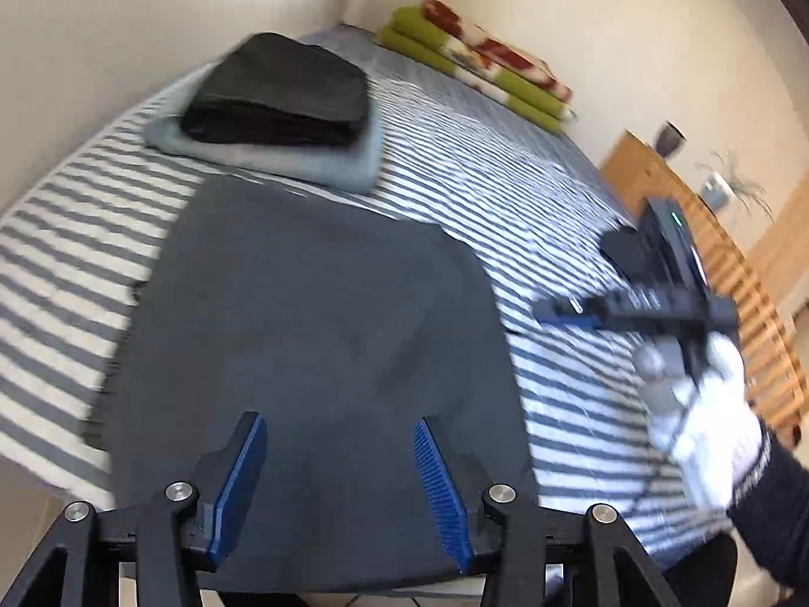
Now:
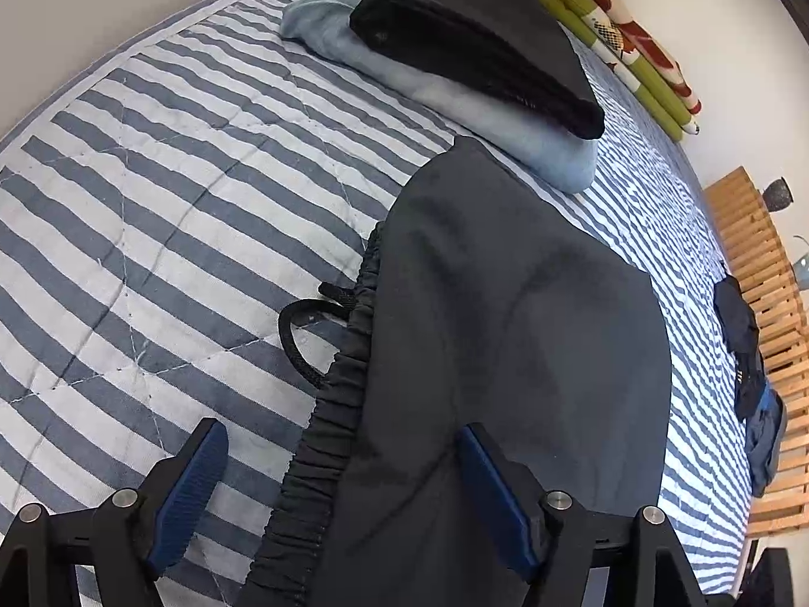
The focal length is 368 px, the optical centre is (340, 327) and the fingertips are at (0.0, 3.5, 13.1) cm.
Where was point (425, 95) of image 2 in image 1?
[235, 159]
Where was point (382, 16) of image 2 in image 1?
[196, 117]
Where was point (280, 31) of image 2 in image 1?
[143, 141]
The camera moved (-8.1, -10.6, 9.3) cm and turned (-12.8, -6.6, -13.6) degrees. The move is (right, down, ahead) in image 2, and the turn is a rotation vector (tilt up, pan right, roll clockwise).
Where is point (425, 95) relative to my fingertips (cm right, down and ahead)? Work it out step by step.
In image 1: (235, 159)
Lens distortion: too large to triangulate
Depth by eye ≈ 21.9 cm
Right of the camera ≈ 6.1 cm
Down from the camera ≈ -16.5 cm
Offset = (right, down, depth) − fingertips = (6.1, -16.5, 21.9) − (0.0, 3.5, 13.1) = (6.1, -20.0, 8.8) cm
Between the fingers? no
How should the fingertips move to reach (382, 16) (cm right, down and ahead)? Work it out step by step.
In image 1: (196, 117)
Lens distortion: too large to triangulate
Depth by eye ≈ 17.1 cm
Right of the camera ≈ 2.7 cm
Down from the camera ≈ -19.8 cm
Offset = (right, down, depth) − fingertips = (2.7, -19.8, 17.1) − (0.0, 3.5, 13.1) = (2.7, -23.3, 4.0) cm
Between the fingers? no
